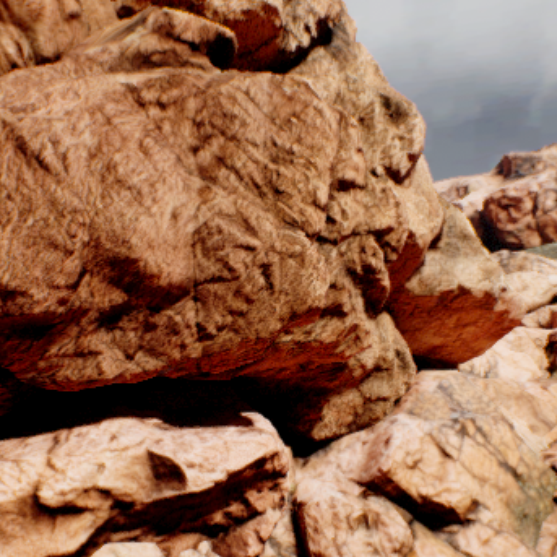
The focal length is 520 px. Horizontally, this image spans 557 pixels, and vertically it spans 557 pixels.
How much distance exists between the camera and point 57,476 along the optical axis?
11374 mm

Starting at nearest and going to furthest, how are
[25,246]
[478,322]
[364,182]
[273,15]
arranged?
[25,246], [364,182], [273,15], [478,322]

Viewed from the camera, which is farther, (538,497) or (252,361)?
(538,497)

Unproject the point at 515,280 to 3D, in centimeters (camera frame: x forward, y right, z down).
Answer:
(4195, 1914, 36)

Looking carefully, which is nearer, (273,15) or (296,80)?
(296,80)

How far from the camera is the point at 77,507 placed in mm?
11589

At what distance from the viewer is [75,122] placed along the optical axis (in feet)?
39.8

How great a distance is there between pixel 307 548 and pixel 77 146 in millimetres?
14302

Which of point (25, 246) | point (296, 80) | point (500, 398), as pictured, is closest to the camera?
point (25, 246)

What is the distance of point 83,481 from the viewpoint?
457 inches

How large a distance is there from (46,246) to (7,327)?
215cm

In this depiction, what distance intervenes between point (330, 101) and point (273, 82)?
4.77m

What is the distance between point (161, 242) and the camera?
40.3ft

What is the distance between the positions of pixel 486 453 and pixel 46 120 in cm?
1739

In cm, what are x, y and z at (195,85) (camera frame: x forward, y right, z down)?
(1393, -208, -477)

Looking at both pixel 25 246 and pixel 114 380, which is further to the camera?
pixel 114 380

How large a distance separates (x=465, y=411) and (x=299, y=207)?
1097 centimetres

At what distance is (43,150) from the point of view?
1171 centimetres

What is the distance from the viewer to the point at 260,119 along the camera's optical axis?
1417 cm

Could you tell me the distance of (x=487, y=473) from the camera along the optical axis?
1806cm

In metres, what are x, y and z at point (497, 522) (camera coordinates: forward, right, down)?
(16.60, 7.45, 8.30)

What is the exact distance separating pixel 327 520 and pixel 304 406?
460 cm

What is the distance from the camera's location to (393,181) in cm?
1888
